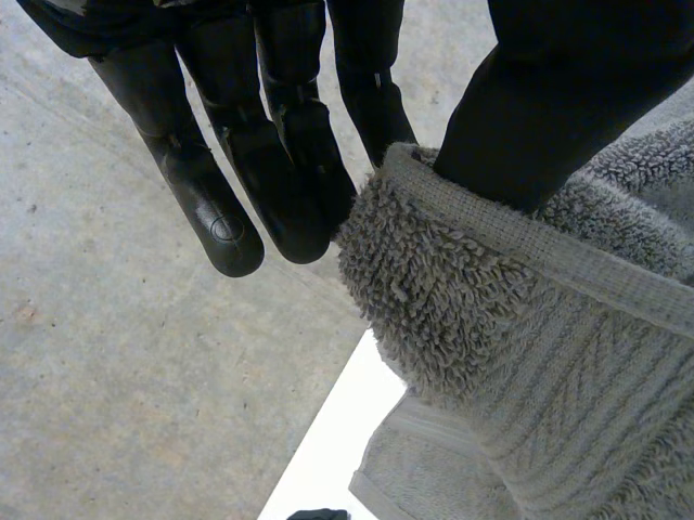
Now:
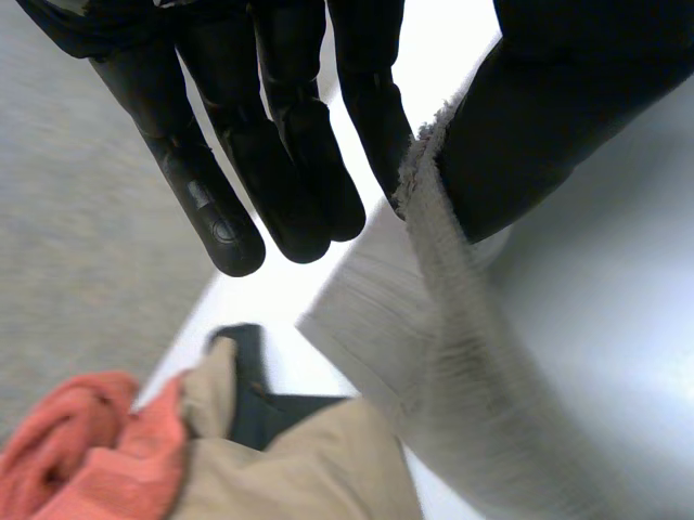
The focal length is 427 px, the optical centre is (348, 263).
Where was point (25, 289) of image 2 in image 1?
[107, 449]
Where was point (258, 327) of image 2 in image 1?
[344, 515]
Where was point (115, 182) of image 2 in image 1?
[204, 327]
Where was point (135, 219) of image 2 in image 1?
[222, 365]
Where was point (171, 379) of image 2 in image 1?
out of view
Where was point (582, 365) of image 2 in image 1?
out of view
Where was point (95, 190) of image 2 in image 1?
[185, 336]
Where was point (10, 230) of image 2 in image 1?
[101, 383]
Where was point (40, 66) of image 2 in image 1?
[146, 223]
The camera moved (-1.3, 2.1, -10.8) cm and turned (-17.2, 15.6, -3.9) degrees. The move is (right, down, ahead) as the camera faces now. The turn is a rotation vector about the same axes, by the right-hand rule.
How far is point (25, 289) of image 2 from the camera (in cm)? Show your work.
Same point in image 1: (107, 449)
Lens distortion: small
Without the rotation = (107, 449) rotated by (17.2, -15.6, 3.9) degrees = (-58, 311)
Shift in x = -58 - 25 = -83 px
Pixels from centre = -58 - 348 = -406 px
Depth = (focal length * move right - pixels from centre * move ahead) / shift = (427 * (-1.3) - (-406) * (-10.8)) / (-83) = (-555.1 - 4384.8) / (-83) = -4939.9 / (-83) = 59.5 cm
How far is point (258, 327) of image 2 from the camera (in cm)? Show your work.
Same point in image 1: (344, 515)
Lens distortion: small
Without the rotation = (344, 515) rotated by (17.2, -15.6, 3.9) degrees = (219, 366)
Shift in x = 219 - 258 = -39 px
Pixels from centre = 219 - 348 = -129 px
Depth = (focal length * move right - pixels from centre * move ahead) / shift = (427 * (-1.3) - (-129) * (-10.8)) / (-39) = (-555.1 - 1393.2) / (-39) = -1948.3 / (-39) = 50.0 cm
